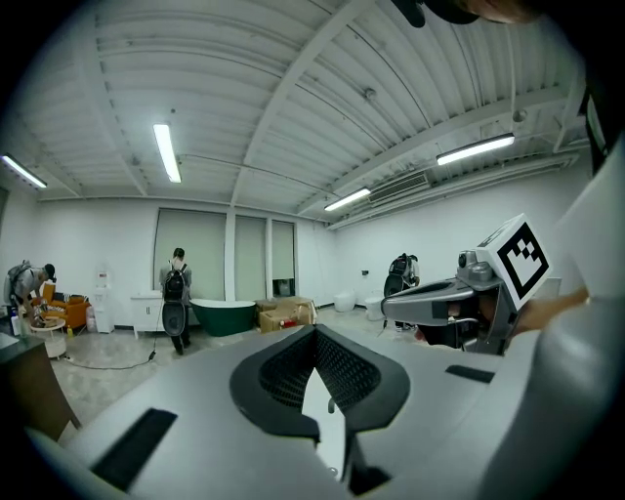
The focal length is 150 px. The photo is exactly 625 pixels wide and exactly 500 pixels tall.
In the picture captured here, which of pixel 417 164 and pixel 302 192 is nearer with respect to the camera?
pixel 417 164

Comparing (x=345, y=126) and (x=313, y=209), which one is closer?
(x=345, y=126)

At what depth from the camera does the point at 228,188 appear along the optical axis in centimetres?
273.7

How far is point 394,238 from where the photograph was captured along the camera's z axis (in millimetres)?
3345

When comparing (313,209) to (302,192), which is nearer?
(302,192)

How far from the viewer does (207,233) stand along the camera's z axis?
290.1 centimetres

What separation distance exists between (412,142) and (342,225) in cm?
279.5

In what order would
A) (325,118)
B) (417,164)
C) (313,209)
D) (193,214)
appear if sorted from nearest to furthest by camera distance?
(325,118) → (417,164) → (193,214) → (313,209)

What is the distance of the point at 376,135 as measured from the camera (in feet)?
5.20

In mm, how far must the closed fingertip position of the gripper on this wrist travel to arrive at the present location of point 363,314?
3860

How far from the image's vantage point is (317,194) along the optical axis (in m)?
3.17

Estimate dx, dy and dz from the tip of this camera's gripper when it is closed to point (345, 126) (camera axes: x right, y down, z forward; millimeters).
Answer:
(398, -1610, 1375)

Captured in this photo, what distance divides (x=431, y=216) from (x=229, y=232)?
4510 millimetres

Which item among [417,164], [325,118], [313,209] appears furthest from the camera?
[313,209]

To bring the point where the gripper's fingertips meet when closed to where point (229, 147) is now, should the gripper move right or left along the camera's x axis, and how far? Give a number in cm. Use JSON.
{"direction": "left", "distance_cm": 118.0}

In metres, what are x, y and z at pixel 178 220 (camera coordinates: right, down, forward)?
(-2.914, -0.698, 2.539)

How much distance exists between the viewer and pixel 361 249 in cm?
406.7

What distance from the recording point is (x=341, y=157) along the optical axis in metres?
2.09

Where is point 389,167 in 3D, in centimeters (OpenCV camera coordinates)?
(135.3, -149.8, 223.5)

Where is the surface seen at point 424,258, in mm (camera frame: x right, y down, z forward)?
(2441, 133, 2787)

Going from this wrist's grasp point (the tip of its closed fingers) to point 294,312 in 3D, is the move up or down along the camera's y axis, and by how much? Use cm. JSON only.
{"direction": "down", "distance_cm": 93.8}

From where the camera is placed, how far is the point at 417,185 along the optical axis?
7.398 feet

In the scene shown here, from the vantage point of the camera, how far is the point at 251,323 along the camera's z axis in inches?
107.11

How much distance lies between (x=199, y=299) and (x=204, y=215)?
1.84m

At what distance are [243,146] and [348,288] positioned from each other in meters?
4.25

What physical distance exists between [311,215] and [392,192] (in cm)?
218.3

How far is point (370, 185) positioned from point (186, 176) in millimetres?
3627
